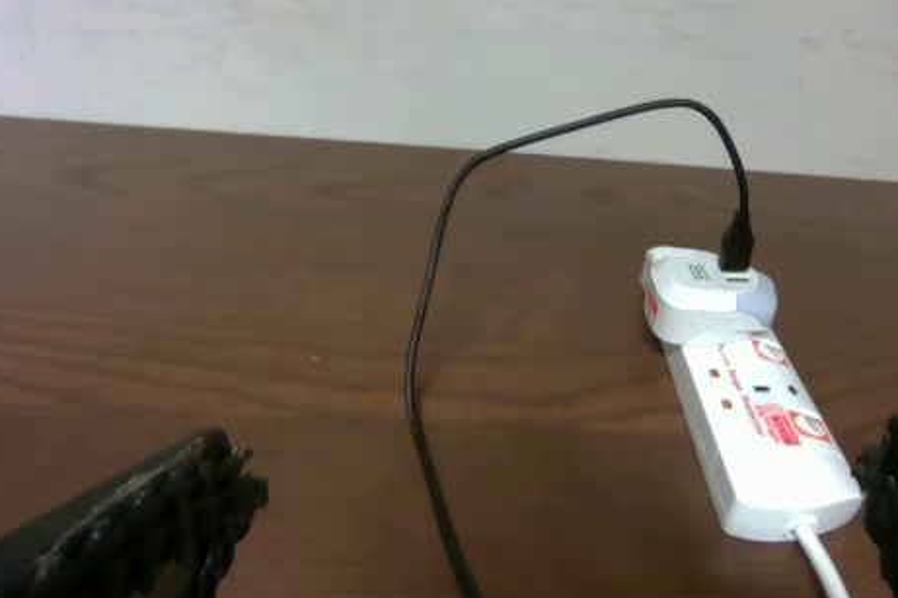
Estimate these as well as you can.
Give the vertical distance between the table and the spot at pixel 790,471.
It's 26 mm up.
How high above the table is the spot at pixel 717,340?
Its height is 29 mm.
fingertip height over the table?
The drop is 164 mm.
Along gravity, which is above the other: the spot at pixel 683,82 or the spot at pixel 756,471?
It's the spot at pixel 683,82.
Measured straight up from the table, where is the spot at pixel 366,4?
Its height is 124 mm.
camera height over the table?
The camera is at 242 mm.
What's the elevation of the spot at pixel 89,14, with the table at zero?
Its height is 98 mm.
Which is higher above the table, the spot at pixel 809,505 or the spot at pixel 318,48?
It's the spot at pixel 318,48.
